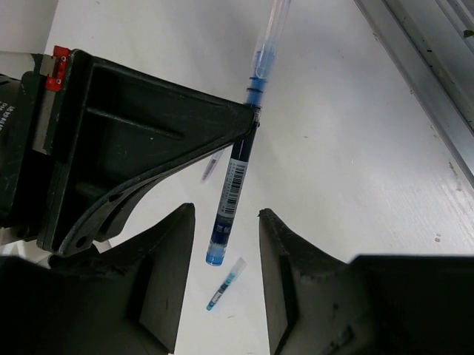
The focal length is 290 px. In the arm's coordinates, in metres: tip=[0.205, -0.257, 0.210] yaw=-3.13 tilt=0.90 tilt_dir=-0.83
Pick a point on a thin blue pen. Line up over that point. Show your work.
Thin blue pen: at (215, 253)
Where the gripper would land: (225, 212)
Offset right in the image ≈ -0.001 m
Offset up in the image ≈ -0.022 m
Image right, in the arm's axes = (cos(yaw), sin(yaw)) = (cos(-3.13), sin(-3.13)) = (-1.000, -0.012)
Image up, in the arm's axes = (-sin(yaw), cos(yaw)) = (0.012, -1.000)
Move = offset right × image right + offset up × image up = -0.001 × (-1.000, -0.012) + (-0.022) × (0.012, -1.000) = (0.001, 0.022) m
Target = tip + move = (0.205, -0.257) + (0.001, 0.022) = (0.206, -0.235) m
Distance to move = √(0.001² + 0.022²) = 0.022 m
Lined up before moving (within 0.02 m)? 0.022 ≥ 0.02, so no
